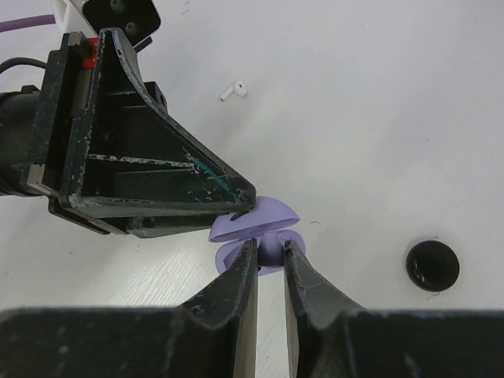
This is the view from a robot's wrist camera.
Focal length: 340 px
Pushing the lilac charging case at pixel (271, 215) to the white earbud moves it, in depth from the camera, farther
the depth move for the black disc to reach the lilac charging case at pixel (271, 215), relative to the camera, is closer
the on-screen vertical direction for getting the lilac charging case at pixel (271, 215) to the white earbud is up
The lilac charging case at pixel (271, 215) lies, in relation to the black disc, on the left side of it in the image.
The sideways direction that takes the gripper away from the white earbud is right.
